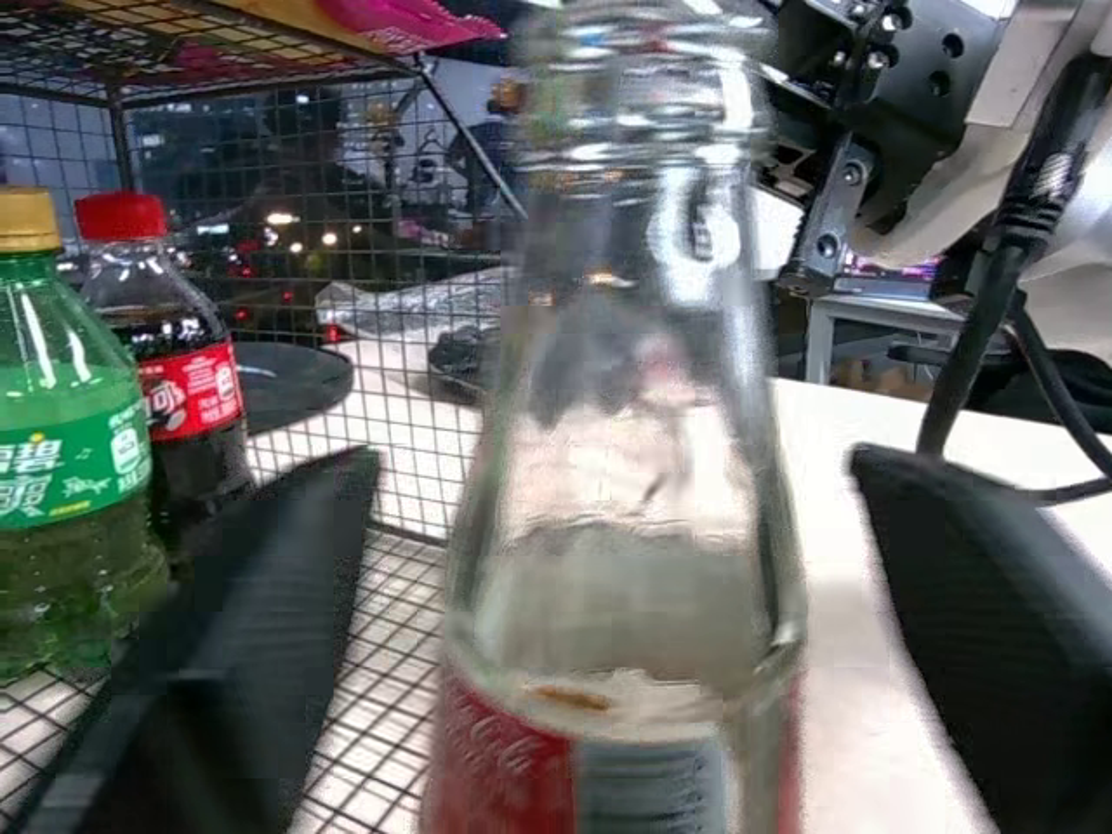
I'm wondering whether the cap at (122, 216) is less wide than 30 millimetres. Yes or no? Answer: yes
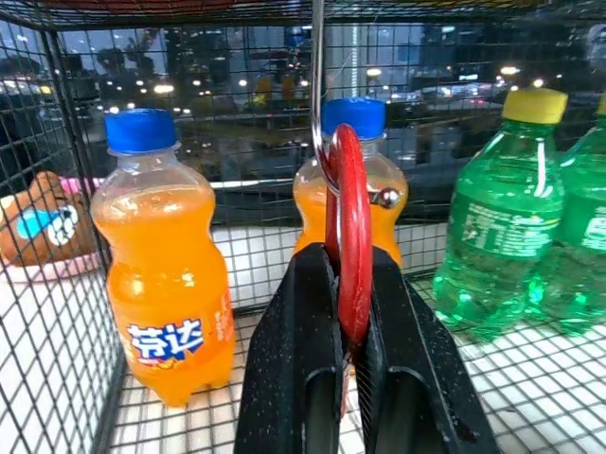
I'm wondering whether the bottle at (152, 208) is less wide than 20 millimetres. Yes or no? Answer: no
